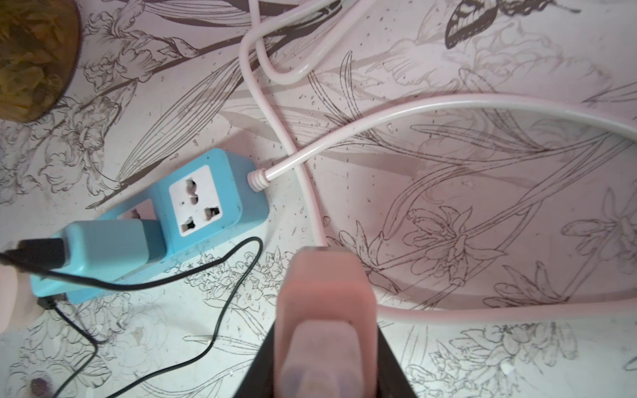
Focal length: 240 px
**Would you say the spot at pixel (77,23) or the blue power strip @ (203,203) is farther from the camera? Use a full sentence.**
When the spot at pixel (77,23) and the blue power strip @ (203,203) are compared by camera distance, the farther is the spot at pixel (77,23).

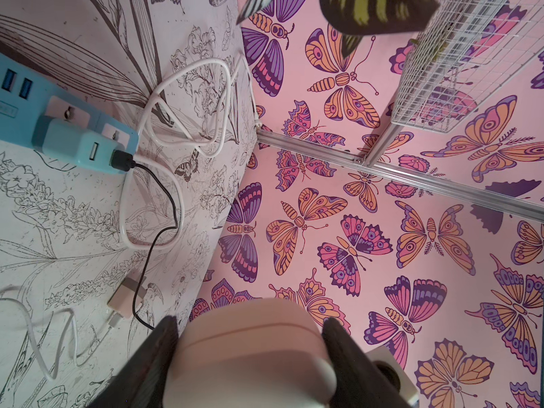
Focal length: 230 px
**Would you say the spot at pixel (440,35) or the light blue adapter @ (75,144) is farther from the camera? Use a full sentence.**
When the spot at pixel (440,35) and the light blue adapter @ (75,144) are compared by camera distance, the farther is the spot at pixel (440,35).

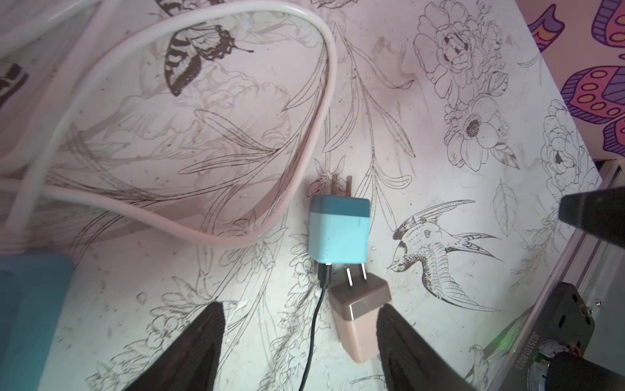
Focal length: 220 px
**Would you say the spot at pixel (456,154) or the blue adapter @ (339,237) is farther from the camera? Use a full sentence.**
When the spot at pixel (456,154) and the blue adapter @ (339,237) are compared by camera distance, the farther is the spot at pixel (456,154).

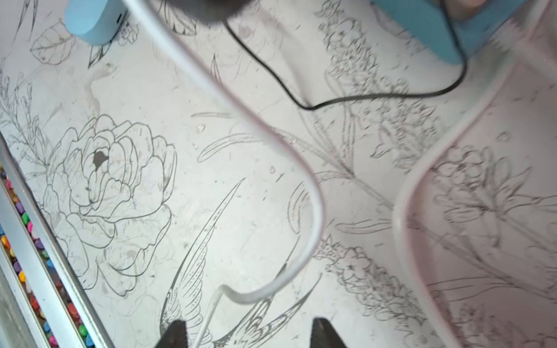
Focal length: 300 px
**Would you say the spot at pixel (210,126) or the spot at pixel (1,177) is farther from the camera? Use a full sentence.**
When the spot at pixel (210,126) and the spot at pixel (1,177) are compared by camera distance, the farther is the spot at pixel (1,177).

